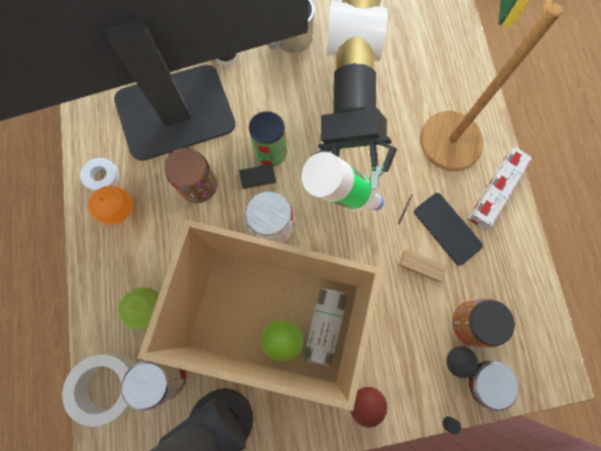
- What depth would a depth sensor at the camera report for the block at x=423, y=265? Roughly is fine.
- 83 centimeters.
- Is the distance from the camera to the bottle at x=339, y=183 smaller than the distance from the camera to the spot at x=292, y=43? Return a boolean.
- True
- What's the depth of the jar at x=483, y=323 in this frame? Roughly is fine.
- 73 centimeters.
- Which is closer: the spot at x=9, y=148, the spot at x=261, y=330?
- The spot at x=261, y=330.
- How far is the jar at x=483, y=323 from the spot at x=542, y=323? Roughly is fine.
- 19 centimeters.
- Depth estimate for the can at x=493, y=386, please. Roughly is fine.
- 77 centimeters.
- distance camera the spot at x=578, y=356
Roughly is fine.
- 81 centimeters.
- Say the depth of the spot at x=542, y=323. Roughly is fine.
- 83 centimeters.
